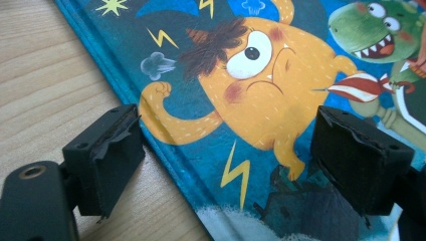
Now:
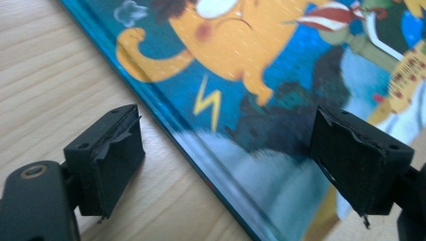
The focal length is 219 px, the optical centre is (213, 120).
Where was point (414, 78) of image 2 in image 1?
out of view
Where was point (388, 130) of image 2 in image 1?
out of view
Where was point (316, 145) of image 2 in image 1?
on the gripper
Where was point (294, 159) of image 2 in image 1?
hidden
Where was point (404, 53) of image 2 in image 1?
out of view
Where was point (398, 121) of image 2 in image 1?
out of view
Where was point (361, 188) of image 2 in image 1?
on the gripper
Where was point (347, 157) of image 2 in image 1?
on the gripper
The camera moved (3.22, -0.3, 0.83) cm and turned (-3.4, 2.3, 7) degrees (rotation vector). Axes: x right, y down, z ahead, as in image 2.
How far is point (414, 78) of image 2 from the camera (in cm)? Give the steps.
In image 1: out of view, so can't triangulate
Depth by eye: about 14.9 cm
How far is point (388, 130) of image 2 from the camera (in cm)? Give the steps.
In image 1: out of view, so can't triangulate
Depth by eye: about 12.5 cm
